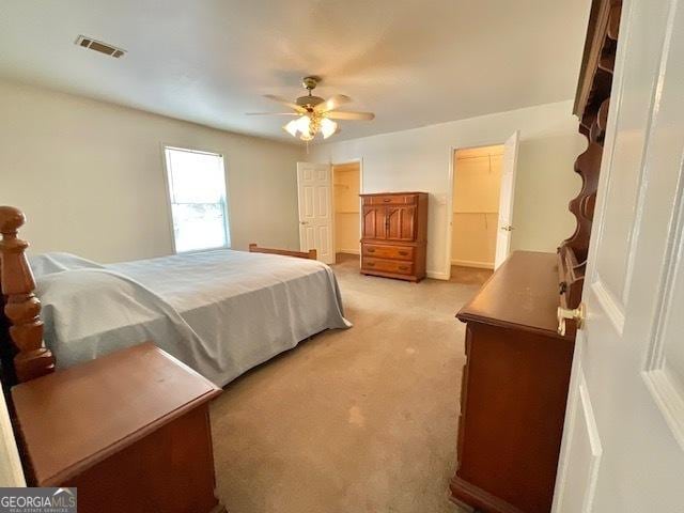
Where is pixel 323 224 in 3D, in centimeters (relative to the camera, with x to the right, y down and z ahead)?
(-38, -63, 567)

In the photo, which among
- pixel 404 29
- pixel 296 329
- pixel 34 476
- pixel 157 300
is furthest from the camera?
pixel 296 329

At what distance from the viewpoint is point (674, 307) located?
294 millimetres

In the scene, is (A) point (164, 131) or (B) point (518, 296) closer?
(B) point (518, 296)

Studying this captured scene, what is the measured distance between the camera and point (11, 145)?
108 inches

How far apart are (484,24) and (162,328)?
9.34ft

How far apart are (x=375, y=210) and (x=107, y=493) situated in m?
4.36

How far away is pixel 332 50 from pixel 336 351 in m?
2.48

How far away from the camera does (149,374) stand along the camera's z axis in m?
1.13

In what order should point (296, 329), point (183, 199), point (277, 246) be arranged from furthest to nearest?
point (277, 246), point (183, 199), point (296, 329)

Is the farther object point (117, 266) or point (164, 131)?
point (164, 131)

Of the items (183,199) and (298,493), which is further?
(183,199)

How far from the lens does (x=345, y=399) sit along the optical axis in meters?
1.86

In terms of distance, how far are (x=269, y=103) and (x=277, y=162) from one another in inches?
83.0

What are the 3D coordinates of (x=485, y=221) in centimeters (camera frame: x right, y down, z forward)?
(270, -65, 530)

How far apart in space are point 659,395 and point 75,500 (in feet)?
3.90

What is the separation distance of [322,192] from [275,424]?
4.50 metres

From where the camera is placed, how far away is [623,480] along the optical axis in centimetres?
38

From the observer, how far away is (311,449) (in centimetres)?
148

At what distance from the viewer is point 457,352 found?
2434 mm

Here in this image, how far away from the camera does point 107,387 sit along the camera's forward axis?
1.05 m

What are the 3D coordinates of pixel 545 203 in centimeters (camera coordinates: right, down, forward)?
(265, -69, 367)

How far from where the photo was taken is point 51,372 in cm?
114
